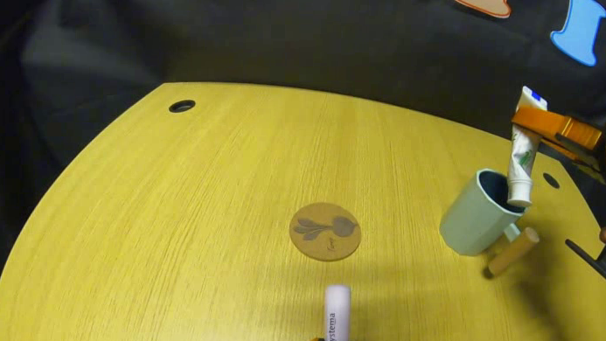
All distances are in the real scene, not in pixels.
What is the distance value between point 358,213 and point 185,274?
0.233 meters

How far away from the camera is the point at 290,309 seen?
0.246 meters

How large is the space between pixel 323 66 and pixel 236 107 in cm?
22.9

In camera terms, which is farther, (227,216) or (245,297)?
(227,216)

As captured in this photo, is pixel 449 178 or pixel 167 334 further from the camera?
pixel 449 178

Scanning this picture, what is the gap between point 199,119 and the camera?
1.692ft

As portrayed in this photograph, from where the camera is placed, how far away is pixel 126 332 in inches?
7.85

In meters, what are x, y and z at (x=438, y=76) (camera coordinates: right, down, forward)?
(0.311, -0.279, 0.594)

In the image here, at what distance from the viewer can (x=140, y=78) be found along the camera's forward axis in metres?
0.605

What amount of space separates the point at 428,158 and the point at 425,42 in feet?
1.031

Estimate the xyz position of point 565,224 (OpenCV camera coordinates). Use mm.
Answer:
(568, 91, 401)

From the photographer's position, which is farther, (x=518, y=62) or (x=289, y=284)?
(x=518, y=62)

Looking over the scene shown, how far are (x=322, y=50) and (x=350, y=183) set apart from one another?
38.0 centimetres

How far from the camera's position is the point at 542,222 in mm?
394

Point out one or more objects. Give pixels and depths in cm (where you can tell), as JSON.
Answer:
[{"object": "toothbrush", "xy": [337, 328], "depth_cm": 11.7}, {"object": "round brown coaster", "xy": [325, 231], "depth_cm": 32.9}, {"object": "toothpaste", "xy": [521, 162]}, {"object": "bench", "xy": [149, 262], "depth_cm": 26.9}, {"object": "pale blue cup", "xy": [477, 214], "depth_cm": 28.0}]

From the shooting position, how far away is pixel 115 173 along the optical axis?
0.378 meters

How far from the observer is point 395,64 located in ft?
1.937

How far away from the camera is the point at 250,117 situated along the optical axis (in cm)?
53.2
